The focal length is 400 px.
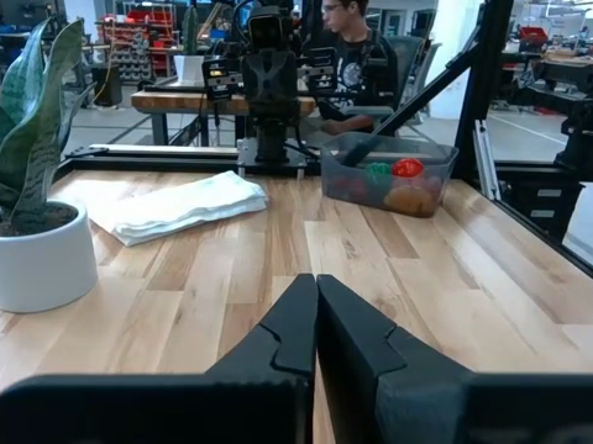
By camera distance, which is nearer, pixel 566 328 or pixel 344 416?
pixel 344 416

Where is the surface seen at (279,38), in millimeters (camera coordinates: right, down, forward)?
(-26, -278, 607)

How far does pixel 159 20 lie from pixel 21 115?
258.65 inches

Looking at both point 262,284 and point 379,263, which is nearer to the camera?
point 262,284

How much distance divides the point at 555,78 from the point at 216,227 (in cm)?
72.9

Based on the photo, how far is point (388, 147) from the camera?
693 mm

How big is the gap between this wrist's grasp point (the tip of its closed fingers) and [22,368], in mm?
304

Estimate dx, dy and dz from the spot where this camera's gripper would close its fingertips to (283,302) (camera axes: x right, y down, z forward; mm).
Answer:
(-10, -3, -24)

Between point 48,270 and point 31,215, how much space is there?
52 millimetres

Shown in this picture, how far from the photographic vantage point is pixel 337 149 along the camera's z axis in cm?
69.5

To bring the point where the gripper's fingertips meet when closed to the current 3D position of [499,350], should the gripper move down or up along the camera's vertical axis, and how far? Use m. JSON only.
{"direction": "down", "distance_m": 0.090}

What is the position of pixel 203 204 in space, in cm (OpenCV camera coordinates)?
(-13.0, -2.5, 55.5)

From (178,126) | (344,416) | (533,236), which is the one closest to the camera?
(344,416)

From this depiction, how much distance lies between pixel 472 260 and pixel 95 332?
0.412 meters

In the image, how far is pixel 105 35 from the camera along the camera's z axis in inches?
244.76

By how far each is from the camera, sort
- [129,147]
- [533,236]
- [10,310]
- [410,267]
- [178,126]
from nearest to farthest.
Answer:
[10,310]
[410,267]
[533,236]
[129,147]
[178,126]

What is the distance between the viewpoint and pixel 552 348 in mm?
348

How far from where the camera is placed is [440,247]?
1.666 ft

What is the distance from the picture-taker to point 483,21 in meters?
0.653

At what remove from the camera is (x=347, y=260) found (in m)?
0.470

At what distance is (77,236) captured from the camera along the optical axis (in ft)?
1.190

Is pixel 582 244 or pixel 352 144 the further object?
pixel 582 244

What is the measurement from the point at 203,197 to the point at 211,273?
17.9 centimetres

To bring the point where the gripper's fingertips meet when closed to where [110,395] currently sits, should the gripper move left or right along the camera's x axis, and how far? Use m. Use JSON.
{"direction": "left", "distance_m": 0.023}

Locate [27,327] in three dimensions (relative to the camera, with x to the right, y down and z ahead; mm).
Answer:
(-235, 93, 340)

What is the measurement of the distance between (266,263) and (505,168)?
551 mm

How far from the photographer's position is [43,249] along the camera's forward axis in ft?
1.110
